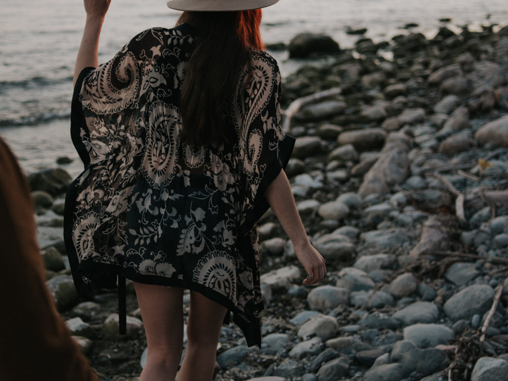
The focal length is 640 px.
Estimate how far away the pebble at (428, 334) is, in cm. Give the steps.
Opposite edges: (403, 336), (454, 336)
Actual size ~ 32.5 cm
Size in the image = 454 - 403 = 51 px
Distance = focal length * actual size / size in the image = 640 * 32.5 / 51 = 407.8 cm
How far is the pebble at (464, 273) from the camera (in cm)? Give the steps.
Opposite edges: (445, 274), (478, 274)
Actual size ~ 25.0 cm
Size in the image = 478 - 445 = 33 px
Distance = focal length * actual size / size in the image = 640 * 25.0 / 33 = 484.8 cm
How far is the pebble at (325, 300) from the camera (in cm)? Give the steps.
Opposite edges: (308, 305), (347, 290)
Actual size ~ 31.9 cm
Size in the image = sqrt((347 - 308)**2 + (305 - 290)**2) = 42 px
Distance = focal length * actual size / size in the image = 640 * 31.9 / 42 = 486.1 cm
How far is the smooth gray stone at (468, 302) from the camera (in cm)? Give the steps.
Opposite edges: (443, 311), (494, 290)
Actual size ~ 36.9 cm
Size in the image = sqrt((494 - 443)**2 + (311 - 290)**2) = 55 px
Distance = focal length * actual size / size in the image = 640 * 36.9 / 55 = 429.4 cm
